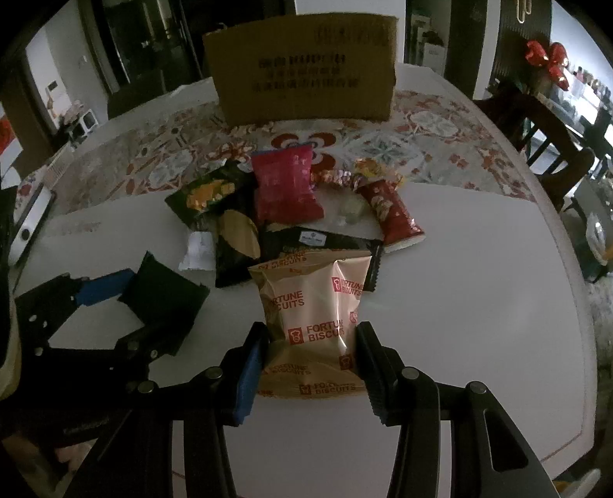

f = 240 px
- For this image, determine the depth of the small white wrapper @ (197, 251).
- 17 centimetres
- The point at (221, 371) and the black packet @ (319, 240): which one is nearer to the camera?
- The point at (221, 371)
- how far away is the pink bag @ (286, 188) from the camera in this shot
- 18 centimetres
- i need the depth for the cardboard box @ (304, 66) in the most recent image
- 22 centimetres
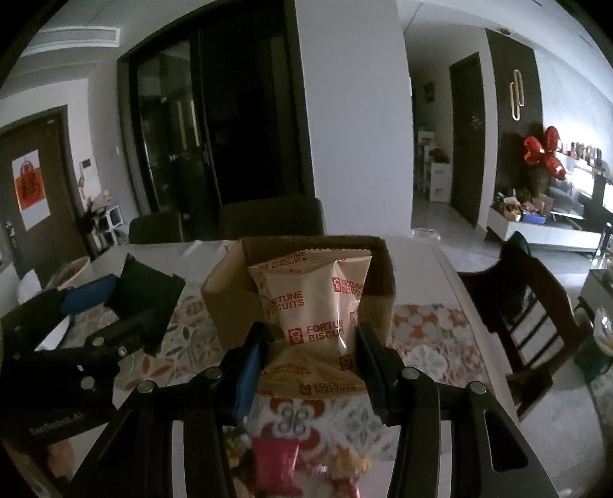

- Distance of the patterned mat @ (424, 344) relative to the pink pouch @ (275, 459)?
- 28 centimetres
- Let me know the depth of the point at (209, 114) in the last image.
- 139 centimetres
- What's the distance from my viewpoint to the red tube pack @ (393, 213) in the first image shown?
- 16 centimetres
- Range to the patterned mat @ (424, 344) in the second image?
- 33 centimetres
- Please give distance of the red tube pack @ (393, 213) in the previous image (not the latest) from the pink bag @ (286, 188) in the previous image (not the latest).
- 8 centimetres
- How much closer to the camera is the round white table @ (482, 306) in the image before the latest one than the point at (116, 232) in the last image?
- 153 centimetres
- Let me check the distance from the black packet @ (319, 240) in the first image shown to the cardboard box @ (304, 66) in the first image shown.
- 22 centimetres
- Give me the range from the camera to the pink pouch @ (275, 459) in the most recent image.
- 18 centimetres
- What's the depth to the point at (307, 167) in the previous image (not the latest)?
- 19 centimetres
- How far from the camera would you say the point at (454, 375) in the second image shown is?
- 26 centimetres
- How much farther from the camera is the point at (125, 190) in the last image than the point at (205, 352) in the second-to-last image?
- 148 centimetres
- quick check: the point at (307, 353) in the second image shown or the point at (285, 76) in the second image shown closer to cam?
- The point at (307, 353) in the second image shown
